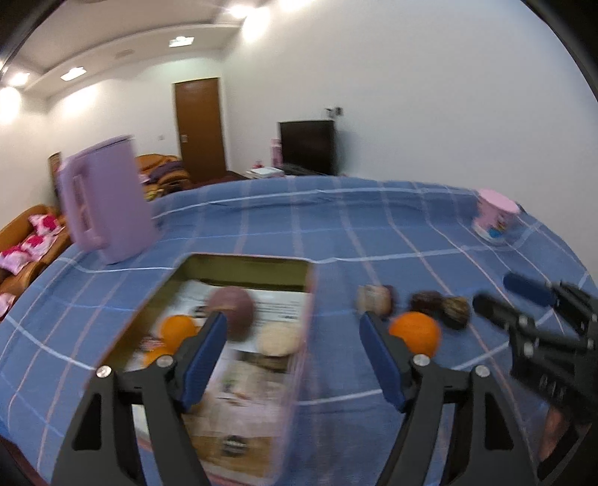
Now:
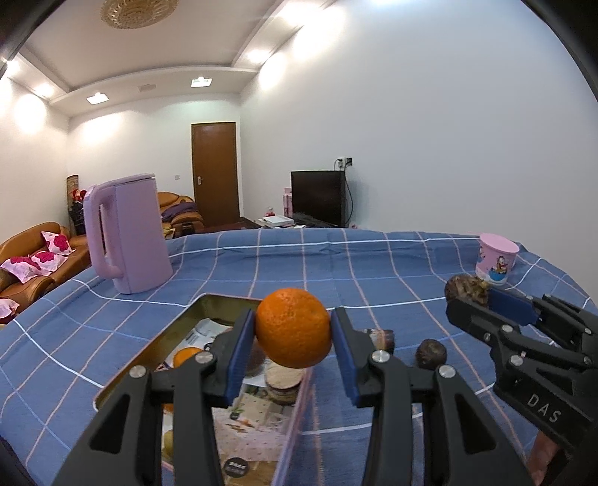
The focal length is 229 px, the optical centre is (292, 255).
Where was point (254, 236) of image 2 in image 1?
[241, 189]
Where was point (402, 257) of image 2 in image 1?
[398, 207]
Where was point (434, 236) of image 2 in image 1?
[431, 187]
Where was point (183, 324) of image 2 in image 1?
[169, 289]
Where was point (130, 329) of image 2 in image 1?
[118, 301]
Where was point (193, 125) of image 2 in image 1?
[174, 85]
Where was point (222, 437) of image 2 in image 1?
[217, 413]
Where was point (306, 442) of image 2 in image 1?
[306, 413]
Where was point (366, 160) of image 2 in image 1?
[356, 109]
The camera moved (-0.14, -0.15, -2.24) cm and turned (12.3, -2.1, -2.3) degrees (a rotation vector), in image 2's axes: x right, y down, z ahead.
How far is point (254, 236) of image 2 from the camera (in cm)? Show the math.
In image 1: (241, 189)
Lens distortion: small
With the camera's turn undone = (241, 189) rotated by (-12.3, 2.1, 2.3) degrees = (253, 238)
Parallax in y = 238 - 236 = 2 px, too small to triangulate
Depth ≈ 47.0 cm
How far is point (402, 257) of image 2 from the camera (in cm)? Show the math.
In image 1: (398, 207)
Lens distortion: too large to triangulate
Depth ≈ 42.6 cm
